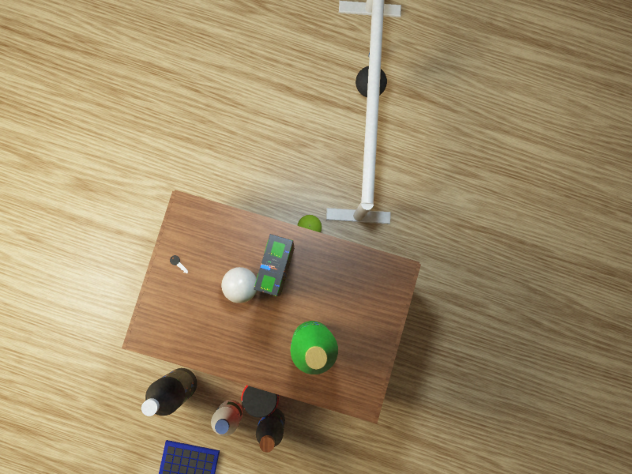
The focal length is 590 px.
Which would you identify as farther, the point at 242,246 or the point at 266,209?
the point at 266,209

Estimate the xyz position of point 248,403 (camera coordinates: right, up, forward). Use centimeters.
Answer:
(-14.7, -36.3, 128.1)

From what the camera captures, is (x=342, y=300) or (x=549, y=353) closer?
(x=342, y=300)

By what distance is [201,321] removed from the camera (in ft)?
3.66

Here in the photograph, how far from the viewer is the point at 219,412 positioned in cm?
130.2

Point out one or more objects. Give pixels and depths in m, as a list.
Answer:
- box [274,265]: 0.954 m
- bottle [227,418]: 1.285 m

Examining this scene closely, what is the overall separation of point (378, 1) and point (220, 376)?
863 millimetres

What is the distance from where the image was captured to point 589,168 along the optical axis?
1.50 m

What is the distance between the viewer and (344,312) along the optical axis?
112.4 cm

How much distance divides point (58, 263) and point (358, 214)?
29.30 inches

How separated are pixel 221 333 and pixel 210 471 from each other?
1.531 feet

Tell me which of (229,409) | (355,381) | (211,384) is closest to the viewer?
(355,381)

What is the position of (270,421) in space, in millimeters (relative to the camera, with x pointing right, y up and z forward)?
(-99, -401, 1278)

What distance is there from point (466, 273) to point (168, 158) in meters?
0.80

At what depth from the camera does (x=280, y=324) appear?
1118 millimetres

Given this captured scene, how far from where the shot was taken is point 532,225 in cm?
148.0

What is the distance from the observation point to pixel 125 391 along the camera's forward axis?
4.646ft

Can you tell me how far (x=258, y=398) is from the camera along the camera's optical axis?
4.208 ft
